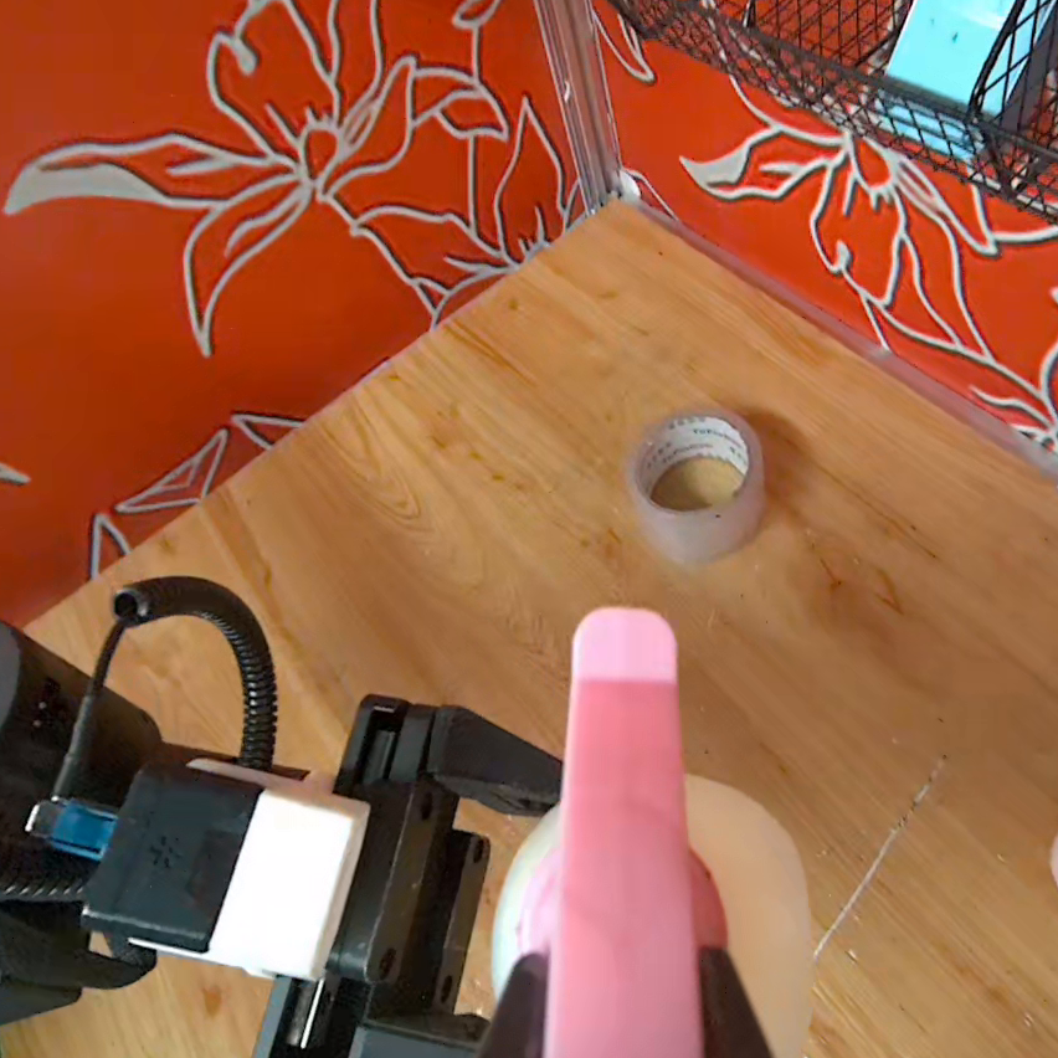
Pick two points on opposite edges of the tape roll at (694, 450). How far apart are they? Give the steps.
Actual span ≈ 10.2 cm
Edges: (680, 414), (718, 557)
Span in pixels = √((718 - 680)² + (557 - 414)²) = 148 px
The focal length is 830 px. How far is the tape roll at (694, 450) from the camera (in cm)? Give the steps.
Distance from the camera = focal length · actual span / span in pixels = 830 · 10.2 / 148 = 57.2 cm
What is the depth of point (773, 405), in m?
0.64
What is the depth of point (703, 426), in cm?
58.8
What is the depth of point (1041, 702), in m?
0.48
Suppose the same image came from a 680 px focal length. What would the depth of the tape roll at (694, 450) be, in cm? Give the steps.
Distance from the camera = focal length · actual span / span in pixels = 680 · 10.2 / 148 = 46.9 cm
